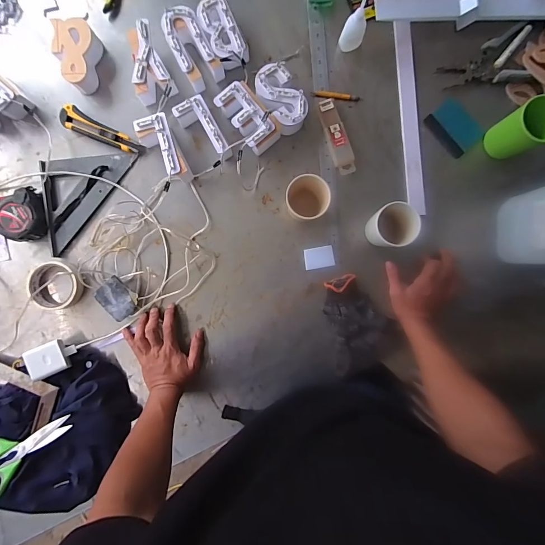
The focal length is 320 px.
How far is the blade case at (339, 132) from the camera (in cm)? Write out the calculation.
Edges: (324, 99), (349, 174)
Real span ~ 14.8 cm
Span in the image = sqrt((349 - 324)**2 + (174 - 99)**2) = 79 px
Depth = focal length * real span / span in the image = 320 * 14.8 / 79 = 59.9 cm
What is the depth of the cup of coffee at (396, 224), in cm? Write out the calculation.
Edges: (364, 226), (421, 226)
Real span ~ 10.1 cm
Span in the image = 421 - 364 = 57 px
Depth = focal length * real span / span in the image = 320 * 10.1 / 57 = 56.7 cm
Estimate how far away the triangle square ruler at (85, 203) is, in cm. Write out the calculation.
Edges: (60, 159), (60, 257)
Real span ~ 18.1 cm
Span in the image = 257 - 159 = 98 px
Depth = focal length * real span / span in the image = 320 * 18.1 / 98 = 59.1 cm
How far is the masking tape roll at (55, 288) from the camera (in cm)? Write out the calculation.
Edges: (26, 287), (84, 287)
Real span ~ 10.6 cm
Span in the image = 84 - 26 = 58 px
Depth = focal length * real span / span in the image = 320 * 10.6 / 58 = 58.5 cm
